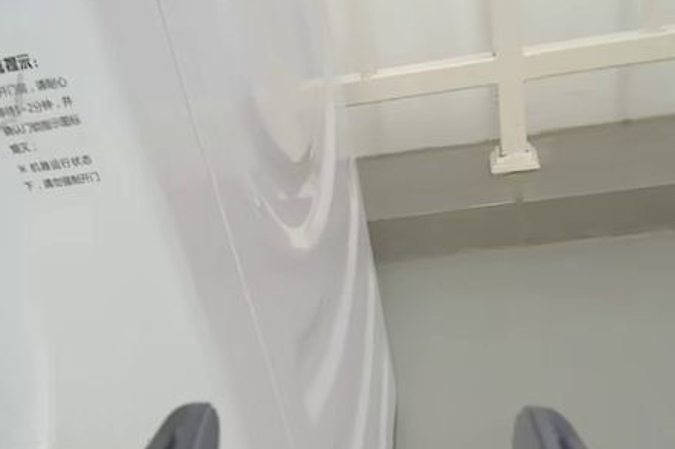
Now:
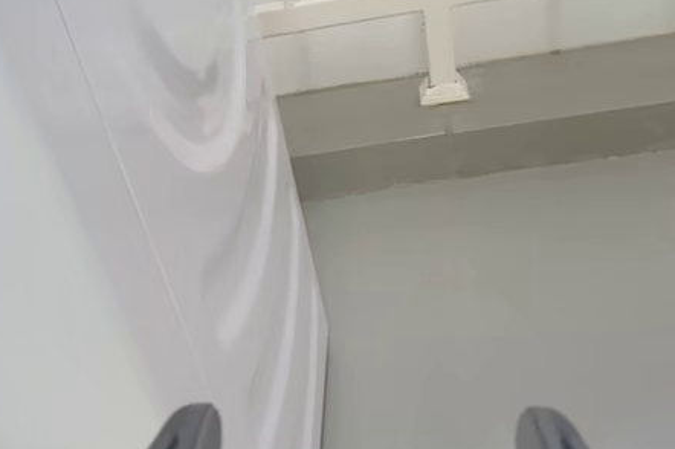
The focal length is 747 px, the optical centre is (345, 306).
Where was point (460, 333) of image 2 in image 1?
[528, 403]
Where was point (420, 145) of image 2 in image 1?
[490, 213]
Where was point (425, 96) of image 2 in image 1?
[496, 165]
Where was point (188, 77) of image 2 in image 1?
[288, 164]
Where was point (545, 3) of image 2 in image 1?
[617, 76]
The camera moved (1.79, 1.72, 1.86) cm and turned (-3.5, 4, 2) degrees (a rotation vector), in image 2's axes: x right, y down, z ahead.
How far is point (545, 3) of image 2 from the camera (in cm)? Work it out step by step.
Match in image 1: (617, 76)
Lens distortion: small
Corrected for the turn = (617, 76) rotated by (3.5, -4, -2) degrees = (555, 22)
Shift in y = 22 − 3 = 19 px
Pixels from centre = 22 − 306 = -284 px
Depth = (focal length × move down − pixels from centre × move ahead) ÷ shift = (747 × 1.72 − (-284) × 1.86) ÷ 19 = (1284.84 − (-528.24)) ÷ 19 = 1813.08 ÷ 19 = 95.4 cm
